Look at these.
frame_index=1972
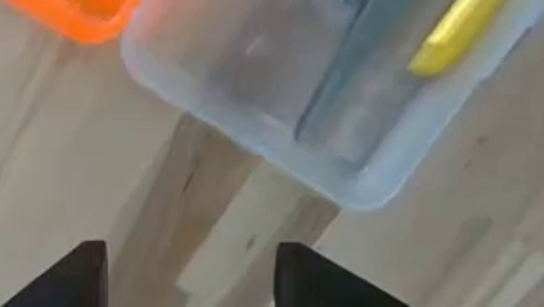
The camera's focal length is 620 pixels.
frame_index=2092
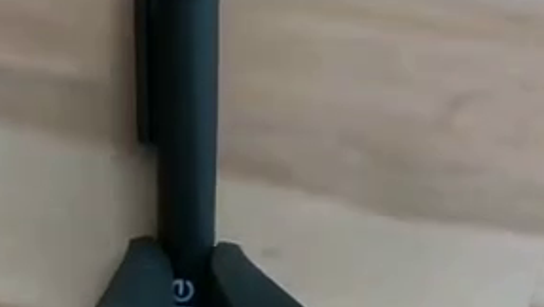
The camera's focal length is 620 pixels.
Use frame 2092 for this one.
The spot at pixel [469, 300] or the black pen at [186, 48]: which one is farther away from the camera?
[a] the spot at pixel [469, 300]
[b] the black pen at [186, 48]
a
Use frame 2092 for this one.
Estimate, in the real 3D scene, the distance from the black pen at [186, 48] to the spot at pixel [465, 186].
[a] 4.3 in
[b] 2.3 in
b
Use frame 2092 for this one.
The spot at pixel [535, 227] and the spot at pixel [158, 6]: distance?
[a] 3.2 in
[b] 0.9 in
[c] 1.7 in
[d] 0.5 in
a
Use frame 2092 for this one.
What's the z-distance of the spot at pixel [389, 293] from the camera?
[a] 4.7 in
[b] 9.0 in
a
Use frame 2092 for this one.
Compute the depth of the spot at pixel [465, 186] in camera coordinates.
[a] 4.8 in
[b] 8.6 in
a
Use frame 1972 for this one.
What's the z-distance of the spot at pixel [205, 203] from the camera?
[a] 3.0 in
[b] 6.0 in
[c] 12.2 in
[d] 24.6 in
c
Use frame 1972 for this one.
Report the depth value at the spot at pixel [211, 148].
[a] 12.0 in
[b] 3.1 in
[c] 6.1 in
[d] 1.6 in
a
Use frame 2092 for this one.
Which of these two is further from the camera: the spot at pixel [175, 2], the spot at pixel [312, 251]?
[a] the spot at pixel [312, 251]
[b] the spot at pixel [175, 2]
a
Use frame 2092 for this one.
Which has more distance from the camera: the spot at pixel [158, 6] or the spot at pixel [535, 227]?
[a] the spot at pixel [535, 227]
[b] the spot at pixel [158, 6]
a
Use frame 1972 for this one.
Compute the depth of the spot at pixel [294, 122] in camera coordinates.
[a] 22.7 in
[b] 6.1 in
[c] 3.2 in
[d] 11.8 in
d
